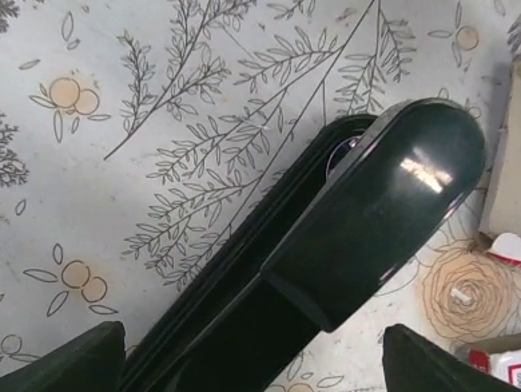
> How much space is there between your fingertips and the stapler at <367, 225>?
roughly 2 inches
